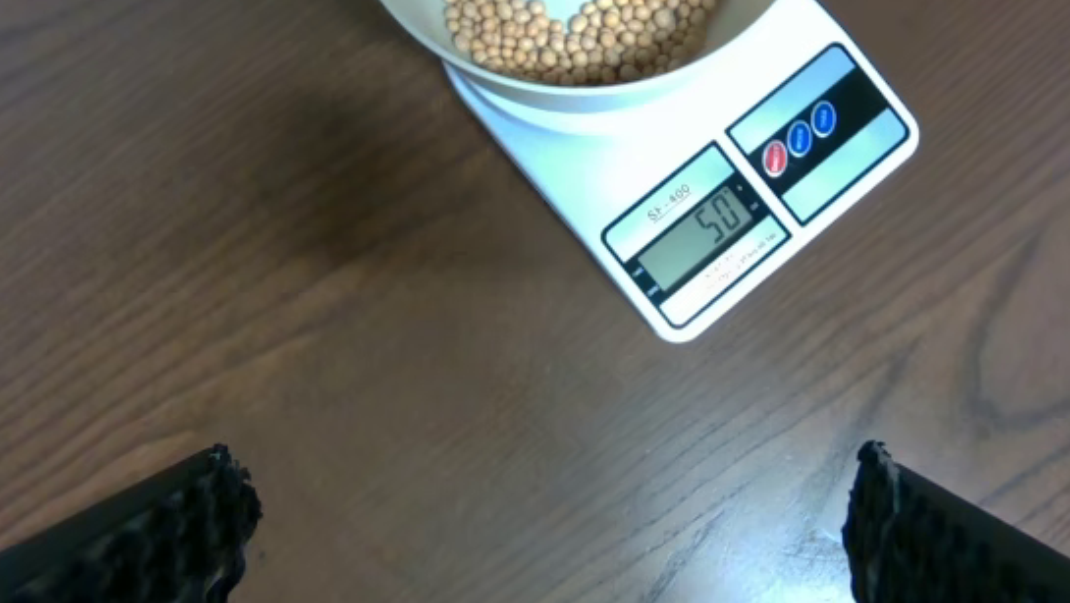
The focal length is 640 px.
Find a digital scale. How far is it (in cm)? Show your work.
Position in the image: (695, 181)
Edge pixels: (558, 212), (816, 0)
Apparent size = sqrt((816 - 558)^2 + (212 - 0)^2) = 334 px
Actual size ≈ 15.5 cm
Distance = focal length * actual size / apparent size = 640 * 15.5 / 334 = 29.7 cm
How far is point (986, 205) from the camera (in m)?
0.30
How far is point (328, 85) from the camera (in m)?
0.32
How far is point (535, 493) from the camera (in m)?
0.29
